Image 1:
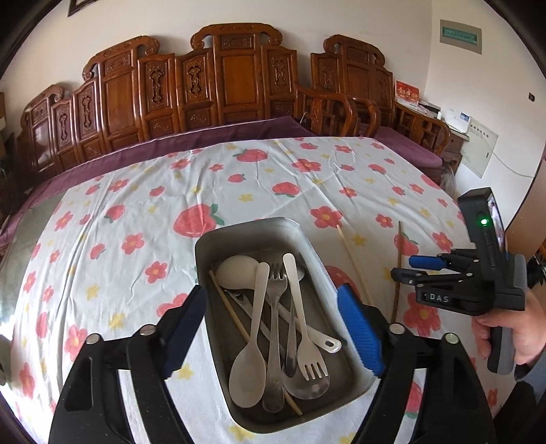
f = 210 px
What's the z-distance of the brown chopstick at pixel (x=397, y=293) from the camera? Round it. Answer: 23 cm
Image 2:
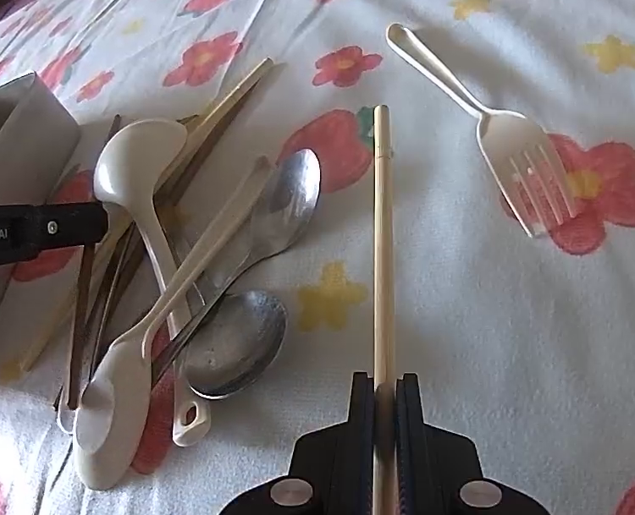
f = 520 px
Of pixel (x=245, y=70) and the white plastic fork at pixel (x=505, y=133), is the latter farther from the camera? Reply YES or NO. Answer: NO
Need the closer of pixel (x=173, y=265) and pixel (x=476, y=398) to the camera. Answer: pixel (x=476, y=398)
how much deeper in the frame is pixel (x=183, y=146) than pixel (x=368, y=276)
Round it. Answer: 5 cm
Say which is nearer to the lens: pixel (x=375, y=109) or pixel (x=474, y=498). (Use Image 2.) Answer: pixel (x=474, y=498)
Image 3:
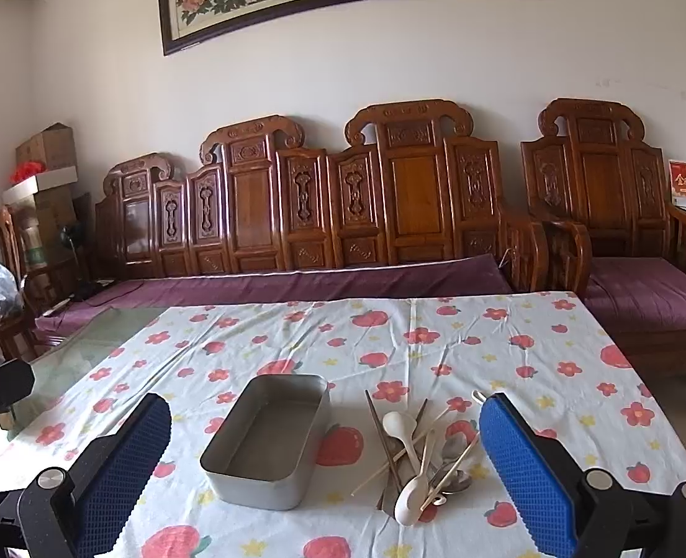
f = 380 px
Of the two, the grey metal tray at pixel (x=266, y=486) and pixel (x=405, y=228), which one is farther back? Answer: pixel (x=405, y=228)
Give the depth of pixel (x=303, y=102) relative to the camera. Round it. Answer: 153 cm
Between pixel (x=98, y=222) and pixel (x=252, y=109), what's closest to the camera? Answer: pixel (x=252, y=109)
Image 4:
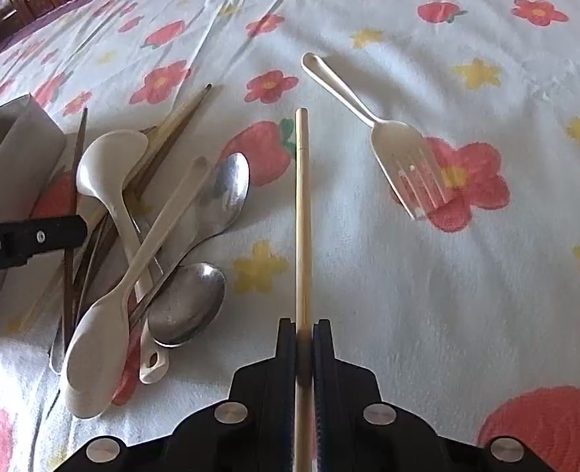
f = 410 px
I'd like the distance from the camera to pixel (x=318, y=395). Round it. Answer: 9 cm
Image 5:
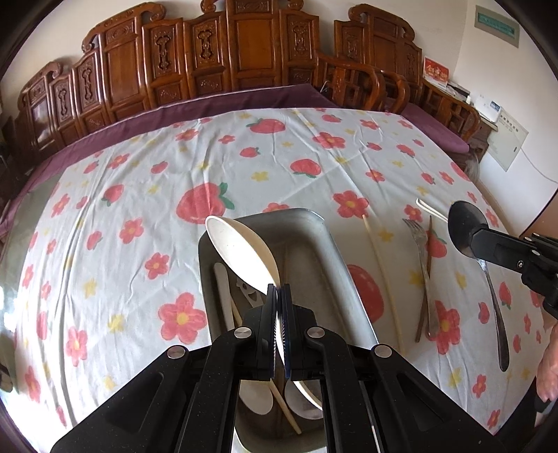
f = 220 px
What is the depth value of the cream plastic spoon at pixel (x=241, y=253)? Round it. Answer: 15 cm
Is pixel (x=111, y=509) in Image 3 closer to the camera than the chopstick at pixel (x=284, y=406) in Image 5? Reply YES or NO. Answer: YES
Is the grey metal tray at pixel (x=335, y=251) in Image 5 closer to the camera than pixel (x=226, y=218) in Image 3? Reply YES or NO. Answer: YES
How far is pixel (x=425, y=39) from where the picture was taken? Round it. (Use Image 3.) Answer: 133 cm
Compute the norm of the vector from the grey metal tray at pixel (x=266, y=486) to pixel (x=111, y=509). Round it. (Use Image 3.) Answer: 33 cm
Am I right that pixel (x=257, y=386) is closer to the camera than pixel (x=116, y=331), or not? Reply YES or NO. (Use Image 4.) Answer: YES
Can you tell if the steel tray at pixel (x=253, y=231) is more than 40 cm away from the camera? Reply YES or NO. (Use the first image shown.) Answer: NO
